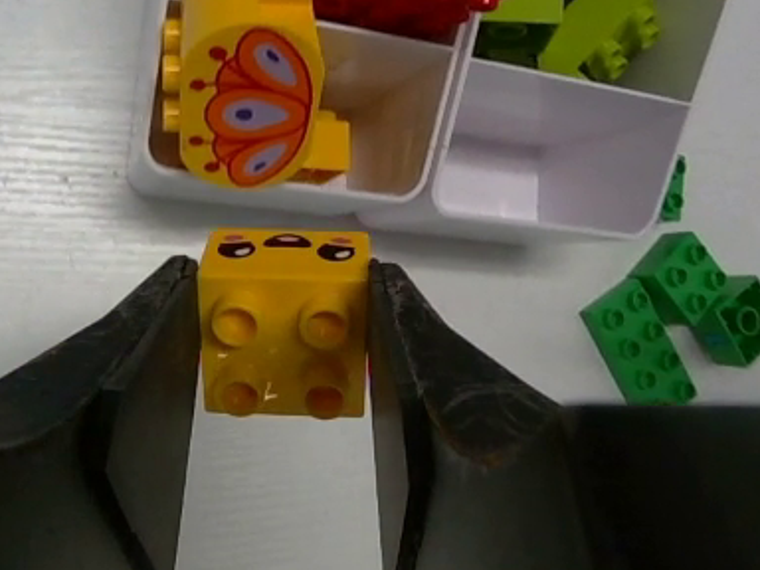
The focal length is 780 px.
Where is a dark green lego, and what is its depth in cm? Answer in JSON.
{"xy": [630, 333], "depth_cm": 35.5}
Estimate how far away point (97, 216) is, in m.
0.297
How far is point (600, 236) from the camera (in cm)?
28.7
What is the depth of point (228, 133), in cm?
22.1
